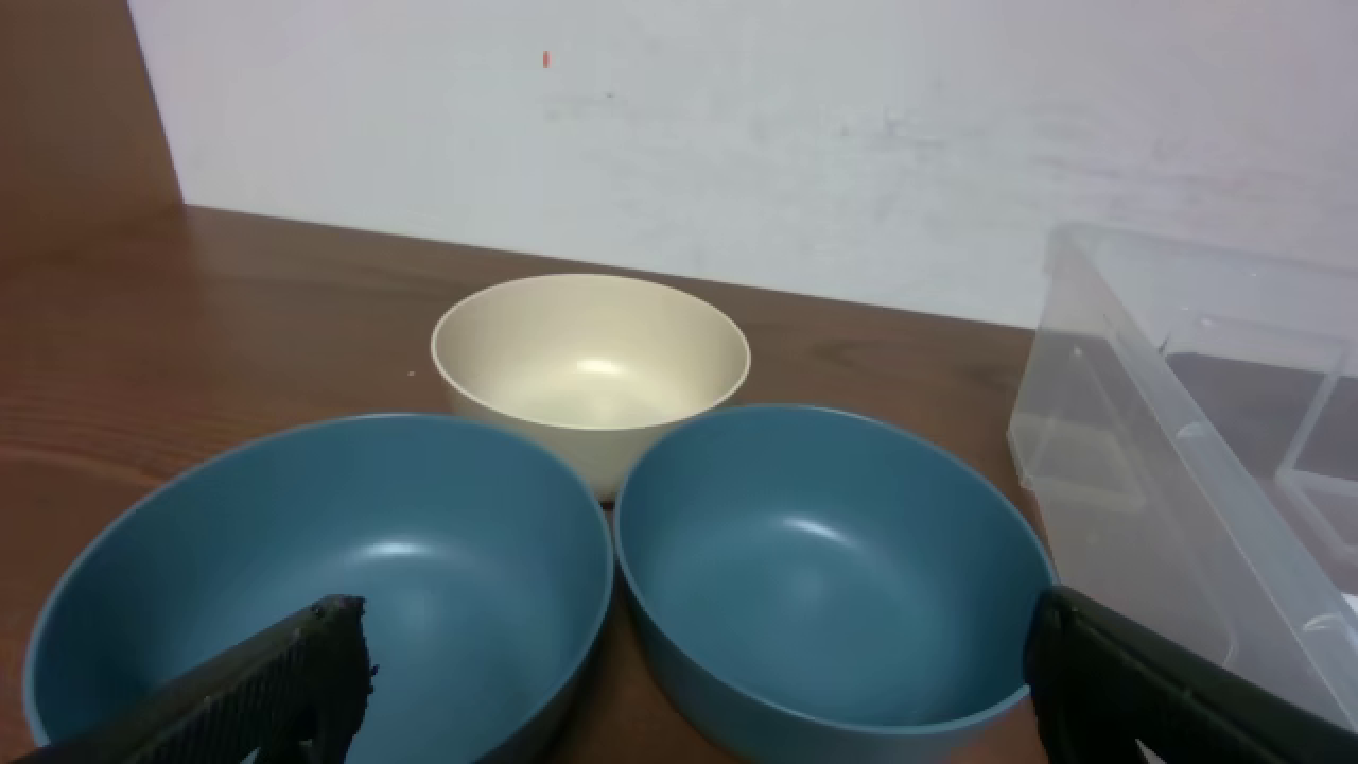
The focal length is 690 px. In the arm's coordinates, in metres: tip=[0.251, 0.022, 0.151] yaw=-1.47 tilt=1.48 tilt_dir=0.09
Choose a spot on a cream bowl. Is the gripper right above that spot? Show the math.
Cream bowl: at (590, 372)
Where the gripper would land: below the image
Error right in the image ≈ -0.040 m
Error up in the image ≈ 0.326 m
Image right, in the arm's axes = (cos(yaw), sin(yaw)) = (cos(-1.47), sin(-1.47)) = (0.101, -0.995)
Image up, in the arm's axes = (-sin(yaw), cos(yaw)) = (0.995, 0.101)
Move = error right × image right + error up × image up = -0.040 × (0.101, -0.995) + 0.326 × (0.995, 0.101) = (0.320, 0.073) m
New position = tip + move = (0.251, 0.022) + (0.320, 0.073) = (0.571, 0.095) m
Distance to move = √(0.320² + 0.073²) = 0.328 m
Lined up (within 0.02 m)? 0.328 ≥ 0.02, so no
